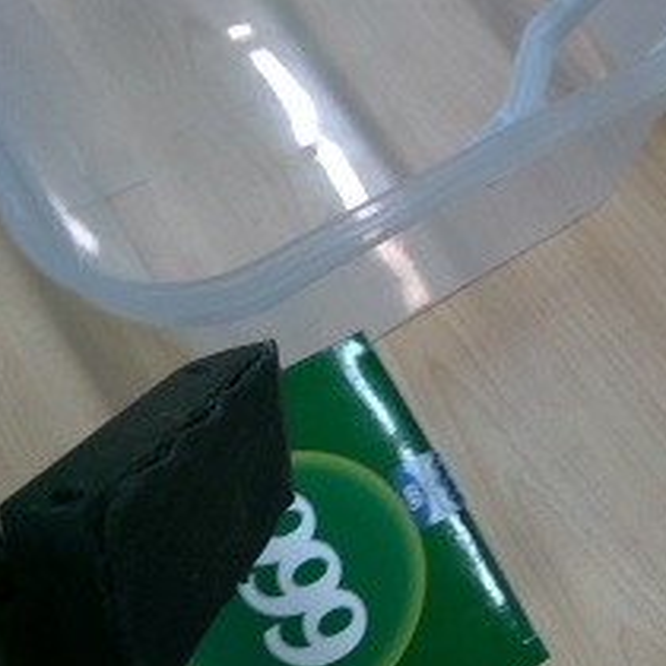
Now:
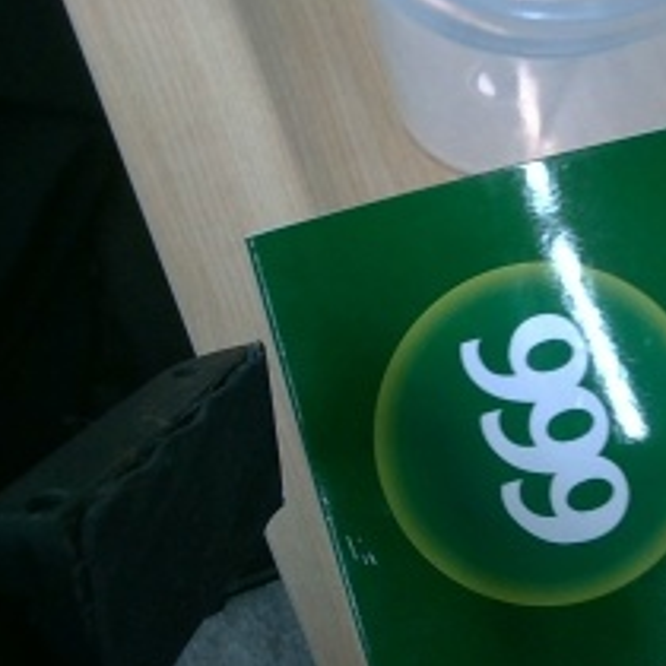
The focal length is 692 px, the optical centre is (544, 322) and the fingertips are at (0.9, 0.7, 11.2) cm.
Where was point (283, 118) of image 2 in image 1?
[96, 381]
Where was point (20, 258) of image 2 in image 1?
out of view
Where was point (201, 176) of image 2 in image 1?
[29, 446]
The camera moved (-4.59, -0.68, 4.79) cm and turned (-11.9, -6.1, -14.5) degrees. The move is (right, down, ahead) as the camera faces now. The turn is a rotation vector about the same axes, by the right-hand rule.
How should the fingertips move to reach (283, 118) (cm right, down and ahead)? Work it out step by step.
In image 1: (96, 381)
Lens distortion: small
With the camera's turn undone = (96, 381) rotated by (11.9, 6.1, 14.5) degrees = (203, 138)
Parallax in x = 203 - 283 = -80 px
Pixels from centre = 203 - 544 = -341 px
Depth = (focal length * move right - pixels from centre * move ahead) / parallax = (692 * (-4.59) - (-341) * 4.79) / (-80) = (-3176.28 - (-1633.39)) / (-80) = -1542.89 / (-80) = 19.3 cm
Right of the camera = (x - centre x) * depth / focal length = (283 - 544) * 19.3 / 692 = -7.3 cm
Down from the camera = (y - centre y) * depth / focal length = (118 - 322) * 19.3 / 692 = -5.7 cm
From the fingertips = (right, down, depth) - fingertips = (-7.3, -5.7, 19.3) - (0.9, 0.7, 11.2) = (-8.2, -6.4, 8.1) cm
Is that point where the fingertips would close? no
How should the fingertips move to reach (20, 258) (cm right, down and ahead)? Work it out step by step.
In image 1: out of view, so can't triangulate
Depth by eye ≈ 21.8 cm
Right of the camera ≈ -16.7 cm
Down from the camera ≈ -2.1 cm
From the fingertips = (right, down, depth) - fingertips = (-16.7, -2.1, 21.8) - (0.9, 0.7, 11.2) = (-17.6, -2.8, 10.6) cm
Is that point where the fingertips would close? no
